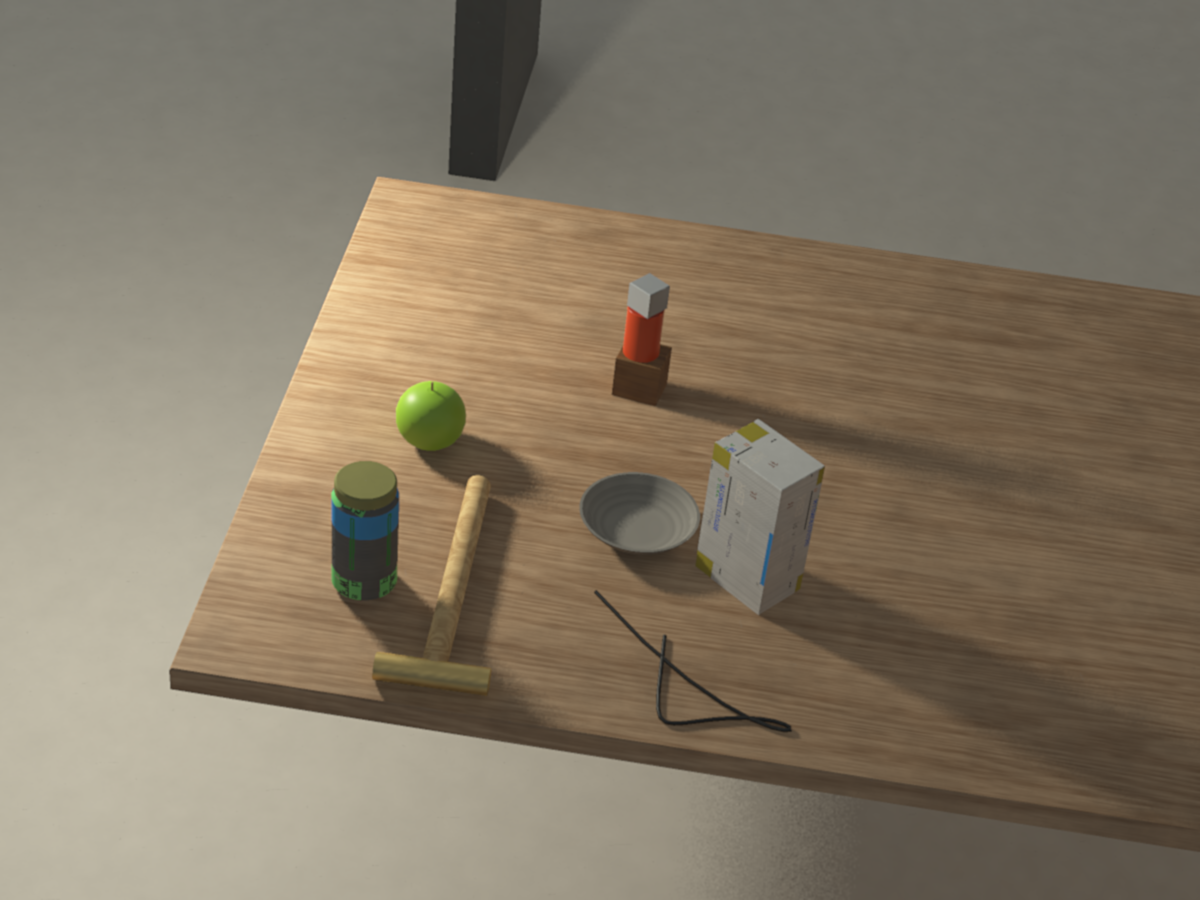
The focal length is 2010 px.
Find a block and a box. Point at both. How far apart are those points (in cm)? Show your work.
Block: at (641, 377), depth ≈ 226.3 cm
Box: at (758, 515), depth ≈ 196.8 cm
Difference across the image ≈ 18.2 cm
Depth difference = 226.3 - 196.8 = 29.5 cm
Total distance = sqrt(difference across the image^2 + depth difference^2) = sqrt(18.2^2 + 29.5^2) = 34.7 cm
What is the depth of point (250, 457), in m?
3.338
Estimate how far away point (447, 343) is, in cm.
234.2
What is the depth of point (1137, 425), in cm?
233.4
